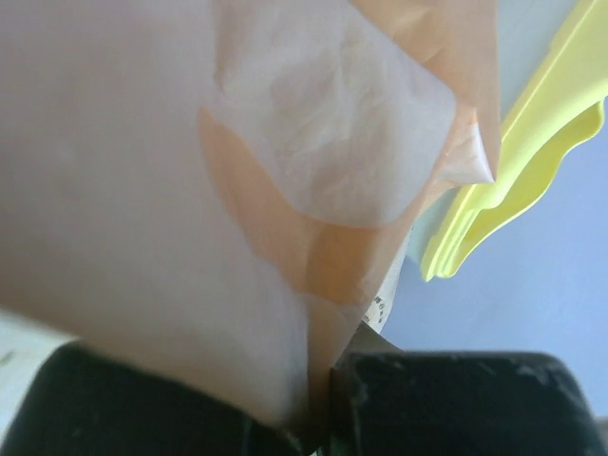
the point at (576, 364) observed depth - 610 mm
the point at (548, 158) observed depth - 514 mm
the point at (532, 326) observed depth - 636 mm
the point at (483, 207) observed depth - 288 mm
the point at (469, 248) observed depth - 476 mm
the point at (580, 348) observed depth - 607 mm
